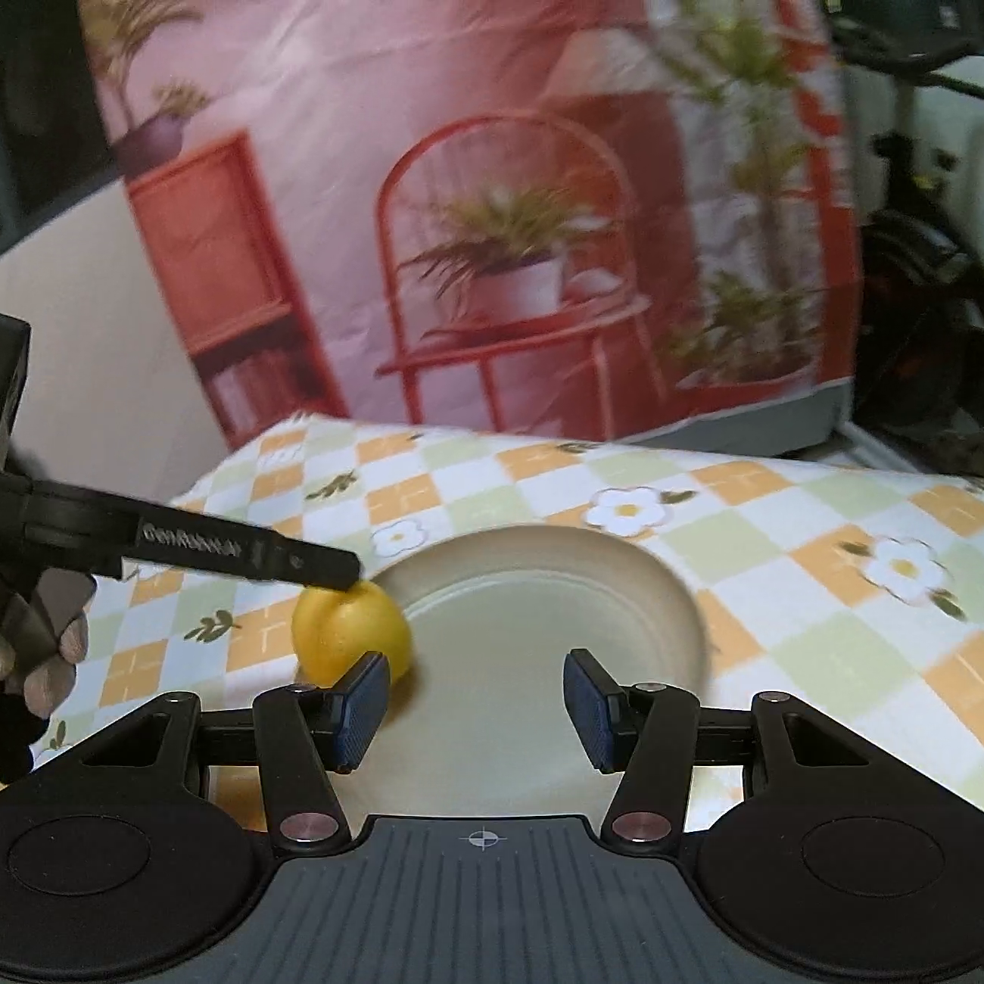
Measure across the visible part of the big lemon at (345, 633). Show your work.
True size ≈ 5.5 cm
Edge pixels: (292, 637), (409, 629)
Apparent size = √((409 − 292)² + (637 − 629)²) = 117 px
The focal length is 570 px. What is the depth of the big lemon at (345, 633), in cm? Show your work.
Depth = focal length × true size / apparent size = 570 × 5.5 / 117 = 26.8 cm
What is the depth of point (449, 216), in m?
0.740
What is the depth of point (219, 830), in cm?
5.3
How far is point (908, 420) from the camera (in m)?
0.952
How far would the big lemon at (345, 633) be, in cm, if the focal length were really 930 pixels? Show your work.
Depth = focal length × true size / apparent size = 930 × 5.5 / 117 = 43.7 cm
